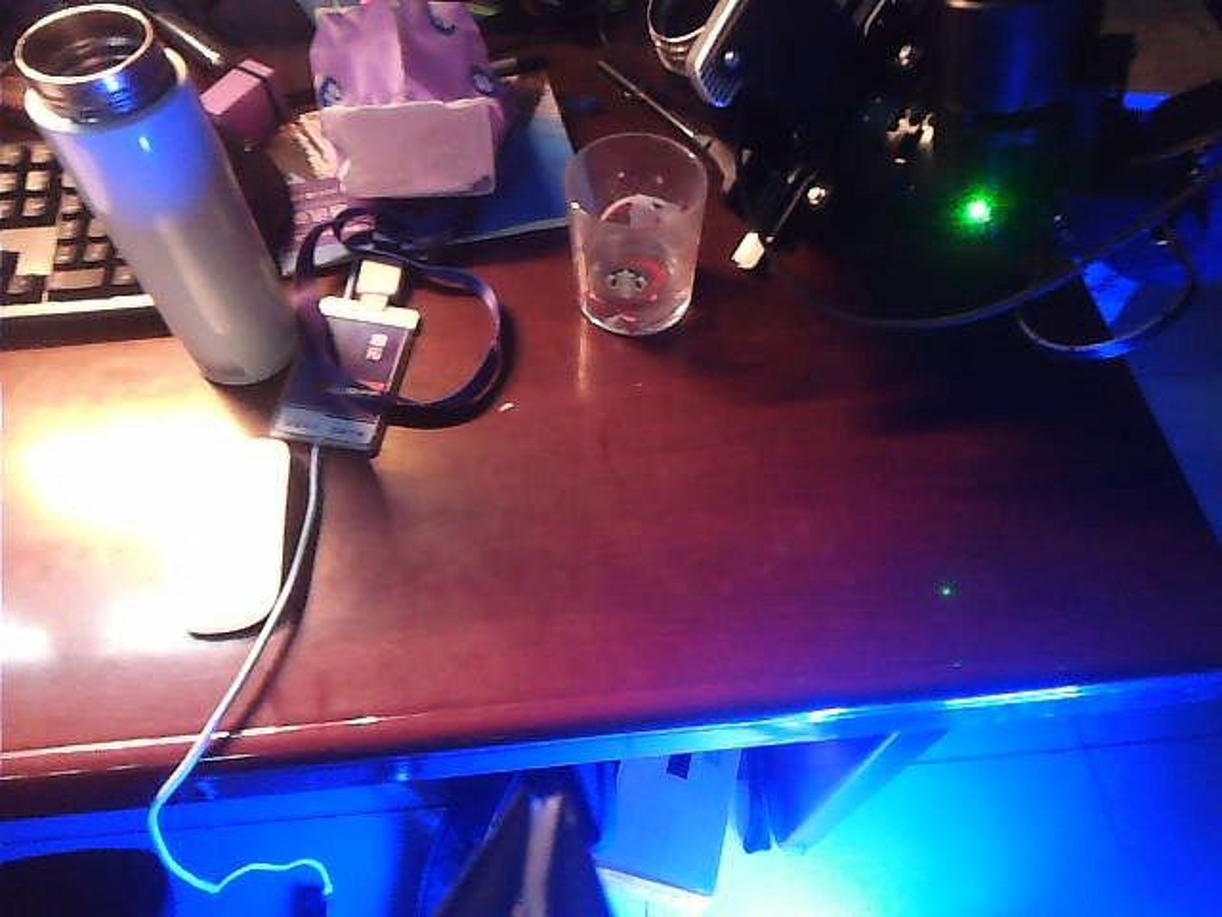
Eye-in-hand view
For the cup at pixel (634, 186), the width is 73 mm.
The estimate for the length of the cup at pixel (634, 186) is 114 mm.
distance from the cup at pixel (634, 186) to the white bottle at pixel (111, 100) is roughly 266 mm
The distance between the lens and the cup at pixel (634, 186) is 512 mm.
